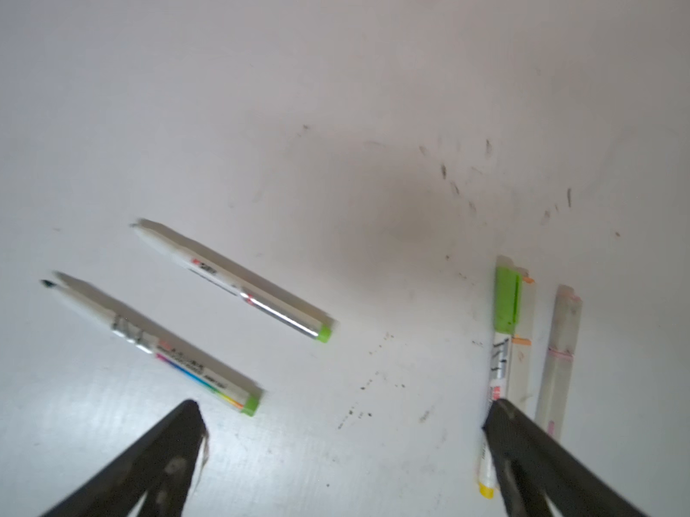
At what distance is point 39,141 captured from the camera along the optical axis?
6.53 inches

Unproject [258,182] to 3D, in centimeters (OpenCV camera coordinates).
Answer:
(-5.4, -4.5, 18.2)

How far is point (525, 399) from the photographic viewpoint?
201 millimetres

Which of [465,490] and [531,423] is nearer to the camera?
[531,423]

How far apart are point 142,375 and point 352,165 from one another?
176 mm

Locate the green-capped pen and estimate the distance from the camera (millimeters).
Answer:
[501,362], 199 millimeters

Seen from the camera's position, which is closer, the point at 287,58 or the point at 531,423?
the point at 531,423

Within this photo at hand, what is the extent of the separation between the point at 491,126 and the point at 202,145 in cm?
19.6

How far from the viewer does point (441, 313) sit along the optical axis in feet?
0.649

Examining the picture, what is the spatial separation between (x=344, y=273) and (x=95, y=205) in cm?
15.3

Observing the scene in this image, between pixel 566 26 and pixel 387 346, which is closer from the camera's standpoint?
pixel 387 346

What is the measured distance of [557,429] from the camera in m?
0.205

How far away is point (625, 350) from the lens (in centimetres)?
21.6

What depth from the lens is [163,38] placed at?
0.576 ft

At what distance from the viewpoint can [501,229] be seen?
20.5 centimetres

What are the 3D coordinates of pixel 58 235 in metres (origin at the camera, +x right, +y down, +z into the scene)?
(-0.166, -0.013, 0.167)

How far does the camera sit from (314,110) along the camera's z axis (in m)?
0.188

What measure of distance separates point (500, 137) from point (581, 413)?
19.4cm
